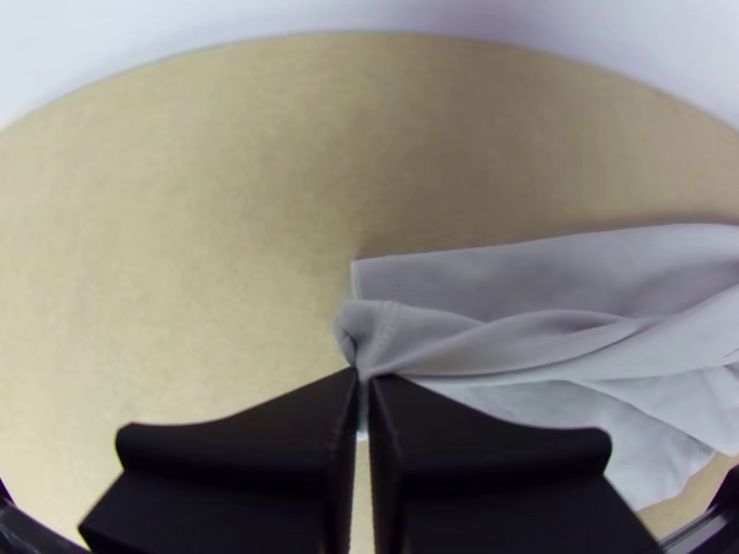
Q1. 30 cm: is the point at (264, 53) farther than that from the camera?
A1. No

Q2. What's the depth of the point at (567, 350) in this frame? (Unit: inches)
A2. 5.5

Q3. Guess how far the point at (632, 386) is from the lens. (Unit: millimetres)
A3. 150

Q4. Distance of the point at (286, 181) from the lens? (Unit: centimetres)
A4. 15.0

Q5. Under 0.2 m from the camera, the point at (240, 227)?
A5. Yes

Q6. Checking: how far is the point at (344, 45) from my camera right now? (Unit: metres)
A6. 0.167

